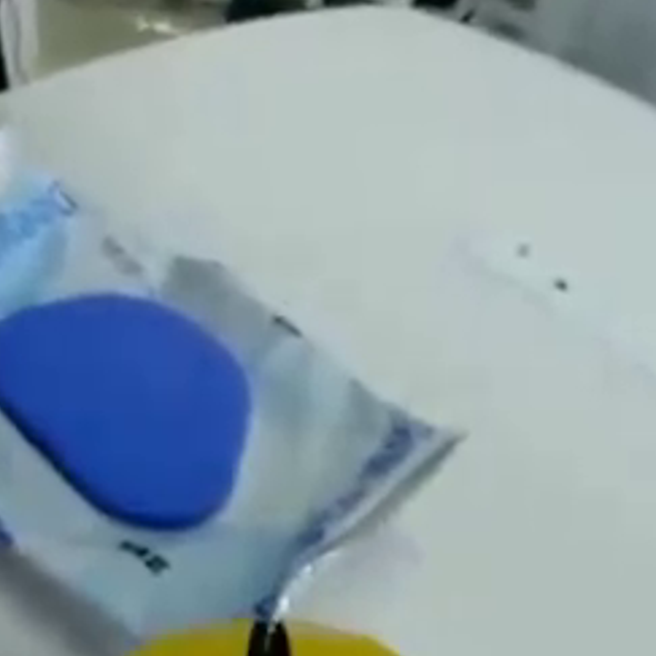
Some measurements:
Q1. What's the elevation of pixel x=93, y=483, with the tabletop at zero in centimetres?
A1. 4.3 centimeters.

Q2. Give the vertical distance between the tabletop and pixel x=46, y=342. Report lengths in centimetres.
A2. 4.2 centimeters.

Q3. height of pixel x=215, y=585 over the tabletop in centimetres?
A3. 4.4 centimeters.

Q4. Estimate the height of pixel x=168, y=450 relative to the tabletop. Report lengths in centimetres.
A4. 4.4 centimeters.

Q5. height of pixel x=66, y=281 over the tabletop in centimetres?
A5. 3.8 centimeters.

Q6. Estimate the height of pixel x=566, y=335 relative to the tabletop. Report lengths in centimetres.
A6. 0.0 centimeters.

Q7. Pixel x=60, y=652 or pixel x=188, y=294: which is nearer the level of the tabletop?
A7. Pixel x=60, y=652.

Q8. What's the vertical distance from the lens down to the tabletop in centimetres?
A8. 18.3 centimeters.

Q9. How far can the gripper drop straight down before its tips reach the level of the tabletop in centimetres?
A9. 5.2 centimeters.

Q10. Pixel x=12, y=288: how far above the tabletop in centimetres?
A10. 3.9 centimeters.

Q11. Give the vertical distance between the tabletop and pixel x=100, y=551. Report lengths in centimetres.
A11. 4.1 centimeters.

